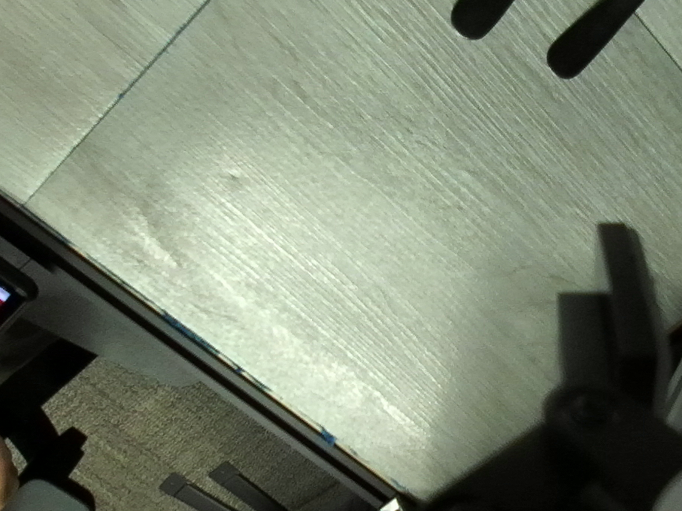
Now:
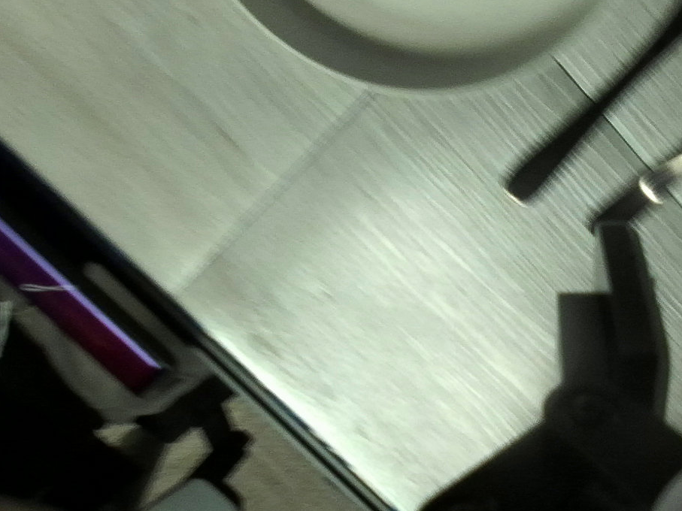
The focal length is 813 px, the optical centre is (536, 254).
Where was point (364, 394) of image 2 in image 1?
[288, 299]
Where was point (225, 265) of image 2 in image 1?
[95, 153]
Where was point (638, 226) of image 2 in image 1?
[603, 58]
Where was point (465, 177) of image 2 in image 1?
[404, 14]
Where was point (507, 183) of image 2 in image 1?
[455, 19]
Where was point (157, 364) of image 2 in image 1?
[11, 295]
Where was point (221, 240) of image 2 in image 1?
[91, 123]
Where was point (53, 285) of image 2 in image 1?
out of view
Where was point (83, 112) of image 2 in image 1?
out of view
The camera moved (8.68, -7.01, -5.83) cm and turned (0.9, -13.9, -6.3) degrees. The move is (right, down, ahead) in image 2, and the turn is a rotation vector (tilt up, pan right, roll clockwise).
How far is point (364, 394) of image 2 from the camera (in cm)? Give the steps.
In image 1: (288, 299)
Lens distortion: small
Without the rotation = (288, 299) rotated by (-0.9, 13.9, 6.3) degrees = (488, 294)
Parallax in x = 488 - 364 = 124 px
Pixels from centre = 488 - 536 = -48 px
Depth = (focal length × move right - pixels from centre × move ahead) / parallax = (813 × 8.68 - (-48) × (-5.83)) / 124 = (7056.84 - 279.84) / 124 = 6777 / 124 = 54.7 cm
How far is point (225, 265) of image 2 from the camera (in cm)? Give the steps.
In image 1: (95, 153)
Lens distortion: small
Without the rotation = (95, 153) rotated by (-0.9, 13.9, 6.3) degrees = (336, 141)
Parallax in y = 141 - 265 = -124 px
Pixels from centre = 141 - 254 = -113 px
Depth = (focal length × move down - pixels from centre × move ahead) / parallax = (813 × (-7.01) - (-113) × (-5.83)) / (-124) = (-5699.13 - 658.79) / (-124) = -6357.92 / (-124) = 51.3 cm
